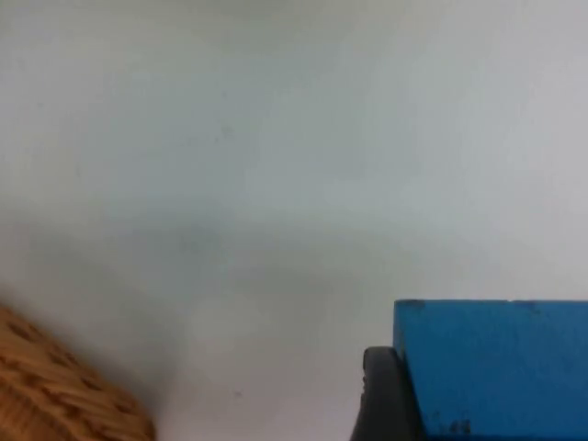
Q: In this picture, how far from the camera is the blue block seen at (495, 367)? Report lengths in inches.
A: 3.9
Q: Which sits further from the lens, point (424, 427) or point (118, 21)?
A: point (118, 21)
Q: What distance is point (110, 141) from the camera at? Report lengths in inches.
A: 11.0
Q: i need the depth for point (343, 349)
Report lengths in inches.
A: 10.7
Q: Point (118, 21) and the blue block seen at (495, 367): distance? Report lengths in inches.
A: 9.7
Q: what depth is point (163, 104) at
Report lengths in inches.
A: 10.8
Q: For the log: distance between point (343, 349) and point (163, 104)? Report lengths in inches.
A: 5.8
